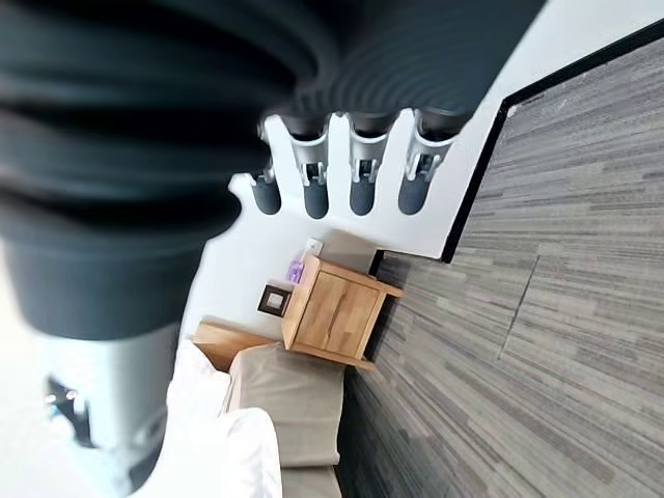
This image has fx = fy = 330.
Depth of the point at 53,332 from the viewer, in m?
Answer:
0.066
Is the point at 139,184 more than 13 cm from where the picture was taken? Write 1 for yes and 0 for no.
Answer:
0
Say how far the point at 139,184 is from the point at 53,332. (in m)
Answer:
0.038
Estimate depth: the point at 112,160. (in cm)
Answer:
5.0
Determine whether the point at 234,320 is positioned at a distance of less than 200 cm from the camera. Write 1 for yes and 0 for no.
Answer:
1
